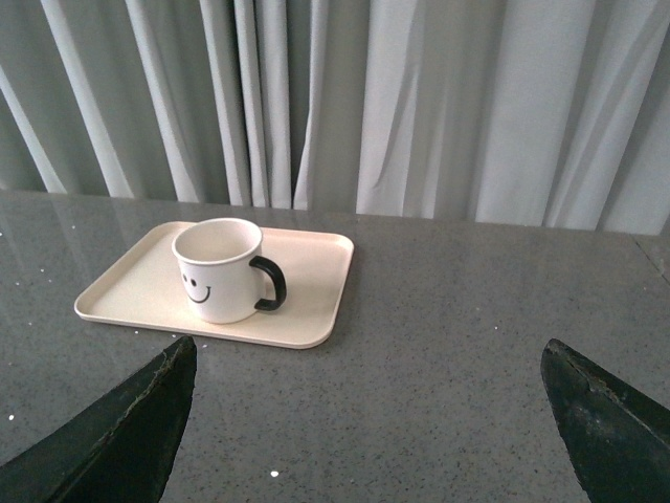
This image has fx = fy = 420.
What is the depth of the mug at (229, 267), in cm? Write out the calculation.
Real size ~ 12.0 cm
Edge pixels: (215, 219), (244, 318)
Apparent size = sqrt((244 - 215)**2 + (318 - 219)**2) = 103 px
Depth = focal length * real size / apparent size = 420 * 12.0 / 103 = 48.9 cm
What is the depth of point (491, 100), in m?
0.56
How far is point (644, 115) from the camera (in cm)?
53.0
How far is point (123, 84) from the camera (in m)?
0.67
